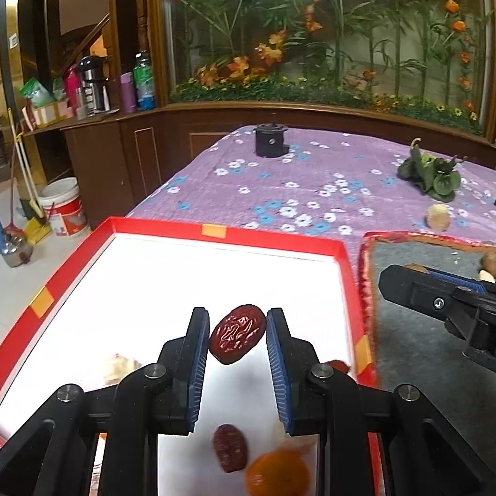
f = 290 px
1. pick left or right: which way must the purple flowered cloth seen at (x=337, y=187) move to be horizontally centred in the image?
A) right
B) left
B) left
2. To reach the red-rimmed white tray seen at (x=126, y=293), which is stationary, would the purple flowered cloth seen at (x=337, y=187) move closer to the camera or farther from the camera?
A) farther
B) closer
B) closer
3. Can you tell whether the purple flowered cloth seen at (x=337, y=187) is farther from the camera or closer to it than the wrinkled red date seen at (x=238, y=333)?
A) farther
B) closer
A) farther
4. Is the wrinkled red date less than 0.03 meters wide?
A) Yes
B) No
A) Yes
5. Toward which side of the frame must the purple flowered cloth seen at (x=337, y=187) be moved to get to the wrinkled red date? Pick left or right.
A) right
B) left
B) left
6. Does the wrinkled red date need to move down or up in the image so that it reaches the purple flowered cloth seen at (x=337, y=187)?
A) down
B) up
B) up
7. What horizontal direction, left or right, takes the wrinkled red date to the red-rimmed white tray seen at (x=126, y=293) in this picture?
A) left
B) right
A) left
